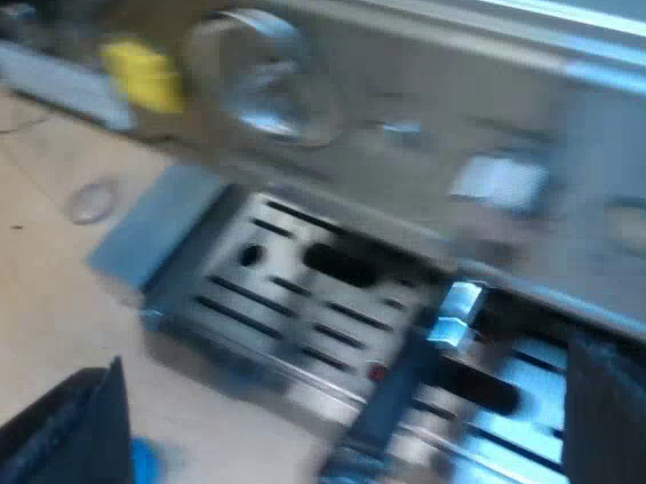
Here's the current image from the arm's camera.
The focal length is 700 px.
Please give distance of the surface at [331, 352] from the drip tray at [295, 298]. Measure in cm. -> 4.3 cm
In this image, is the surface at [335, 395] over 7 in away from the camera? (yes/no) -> yes
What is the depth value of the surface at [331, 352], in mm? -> 391 mm
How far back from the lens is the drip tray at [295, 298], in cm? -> 41.5 cm
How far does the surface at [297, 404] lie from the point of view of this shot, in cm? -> 38.6 cm
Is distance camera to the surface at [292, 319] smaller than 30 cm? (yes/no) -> no
